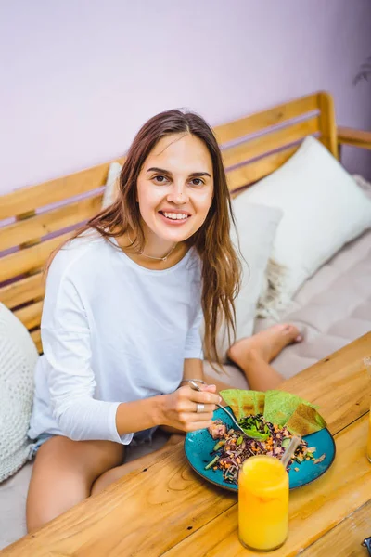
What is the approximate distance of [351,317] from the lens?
214 centimetres

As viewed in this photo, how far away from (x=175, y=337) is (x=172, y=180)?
17.4 inches

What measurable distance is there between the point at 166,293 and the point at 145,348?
0.45 feet

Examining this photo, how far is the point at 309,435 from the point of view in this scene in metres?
1.27

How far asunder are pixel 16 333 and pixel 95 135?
29.1 inches

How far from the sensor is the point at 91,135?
2121mm

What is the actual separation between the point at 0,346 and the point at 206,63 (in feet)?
4.37

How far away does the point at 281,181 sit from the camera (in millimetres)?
2504

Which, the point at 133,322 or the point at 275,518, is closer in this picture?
the point at 275,518

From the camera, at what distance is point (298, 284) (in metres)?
2.31

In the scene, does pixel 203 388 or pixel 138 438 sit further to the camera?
pixel 138 438

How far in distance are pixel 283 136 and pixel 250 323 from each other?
94cm

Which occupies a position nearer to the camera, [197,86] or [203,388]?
[203,388]

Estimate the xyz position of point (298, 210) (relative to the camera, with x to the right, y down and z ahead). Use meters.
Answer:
(0.40, -0.24, 2.43)

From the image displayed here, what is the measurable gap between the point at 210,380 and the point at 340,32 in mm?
1923

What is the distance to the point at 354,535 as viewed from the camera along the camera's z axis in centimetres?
107

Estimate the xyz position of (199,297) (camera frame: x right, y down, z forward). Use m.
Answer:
(0.03, 0.05, 1.66)

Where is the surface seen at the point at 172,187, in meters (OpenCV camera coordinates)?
(-0.02, -0.18, 1.35)

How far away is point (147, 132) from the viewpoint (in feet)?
4.51

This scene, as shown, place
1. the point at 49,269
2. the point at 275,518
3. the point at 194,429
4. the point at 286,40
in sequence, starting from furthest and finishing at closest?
1. the point at 286,40
2. the point at 49,269
3. the point at 194,429
4. the point at 275,518

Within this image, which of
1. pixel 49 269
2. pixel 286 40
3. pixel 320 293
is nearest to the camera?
pixel 49 269

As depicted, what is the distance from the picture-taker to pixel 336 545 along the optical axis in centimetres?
105

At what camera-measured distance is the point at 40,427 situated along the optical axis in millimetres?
1584
